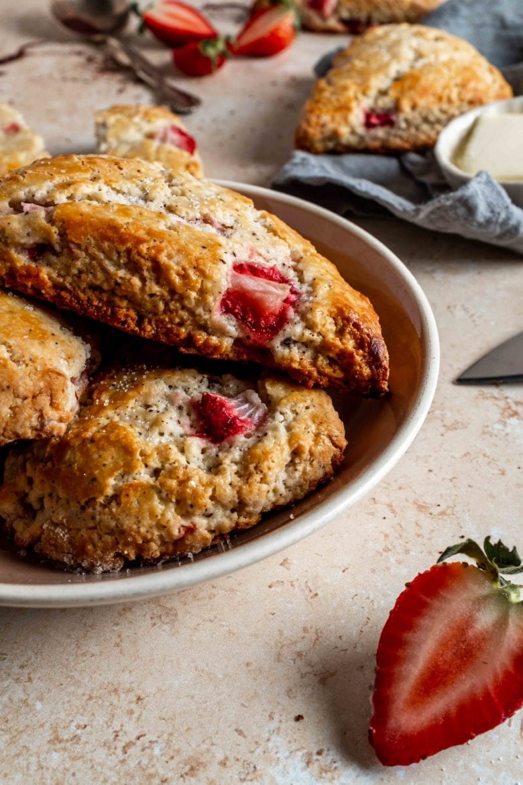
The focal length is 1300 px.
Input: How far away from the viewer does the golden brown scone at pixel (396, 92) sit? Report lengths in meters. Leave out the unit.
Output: 0.557
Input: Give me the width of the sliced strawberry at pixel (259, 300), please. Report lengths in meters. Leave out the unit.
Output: 0.023
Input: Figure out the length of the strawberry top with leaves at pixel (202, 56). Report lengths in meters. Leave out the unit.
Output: 0.027
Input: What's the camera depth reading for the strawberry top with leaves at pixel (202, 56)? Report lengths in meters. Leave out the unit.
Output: 0.633
